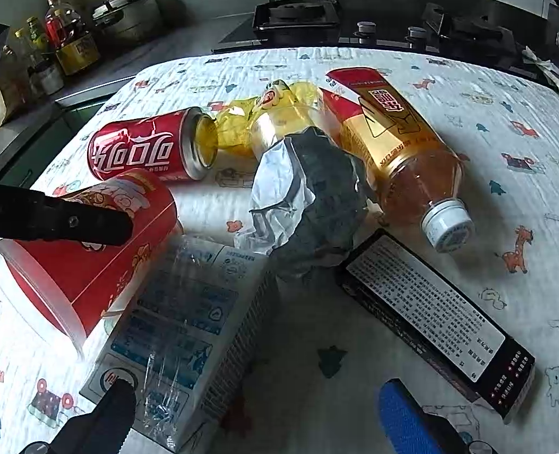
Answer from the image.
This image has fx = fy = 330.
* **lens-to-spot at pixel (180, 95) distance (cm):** 45
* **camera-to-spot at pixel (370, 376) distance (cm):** 16
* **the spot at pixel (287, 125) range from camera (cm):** 24
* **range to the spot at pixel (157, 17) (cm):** 89
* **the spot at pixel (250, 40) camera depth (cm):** 65
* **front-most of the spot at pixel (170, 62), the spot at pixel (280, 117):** spot at pixel (280, 117)
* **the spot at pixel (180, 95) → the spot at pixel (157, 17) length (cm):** 73
